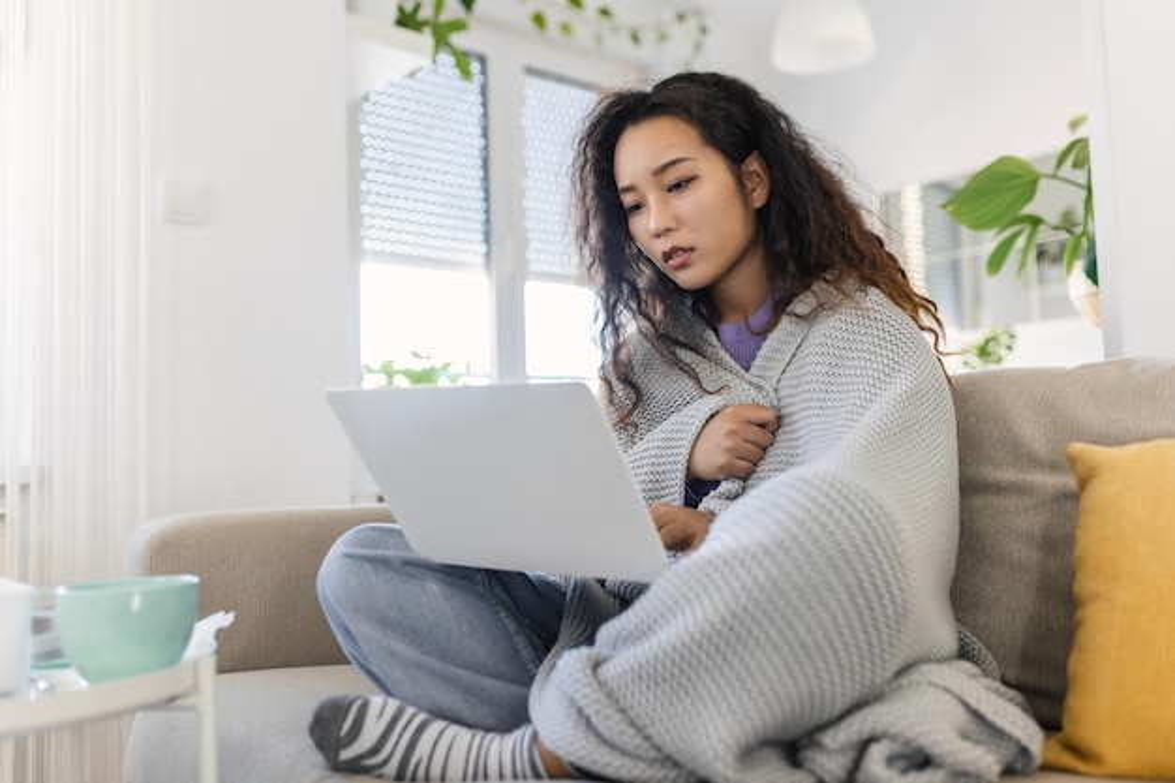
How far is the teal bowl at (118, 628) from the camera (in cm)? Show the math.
Opposite edges: (56, 621), (197, 621)
Physical span ~ 10.5 cm
Span in the image = 197 - 56 = 141 px
Focal length ~ 1150 px
Distance from the camera = focal length * physical span / span in the image = 1150 * 10.5 / 141 = 85.6 cm
